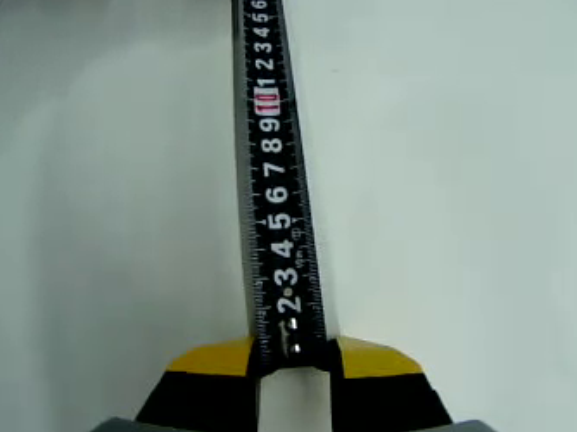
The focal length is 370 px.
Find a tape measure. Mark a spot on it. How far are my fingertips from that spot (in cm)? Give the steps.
Where the fingertips would meet: at (294, 334), depth ≈ 12.5 cm
Tape measure: at (278, 247), depth ≈ 12.4 cm
Forward = object depth - fingertip depth = 12.4 - 12.5 = -0.1 cm
Right of the fingertips ≈ -0.6 cm
Down from the fingertips ≈ -3.4 cm
Straight-line distance = sqrt(forward^2 + right^2 + down^2) = sqrt((-0.1)^2 + (-0.6)^2 + (-3.4)^2) = 3.5 cm
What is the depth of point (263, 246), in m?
0.124
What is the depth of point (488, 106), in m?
0.161
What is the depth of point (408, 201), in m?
0.145
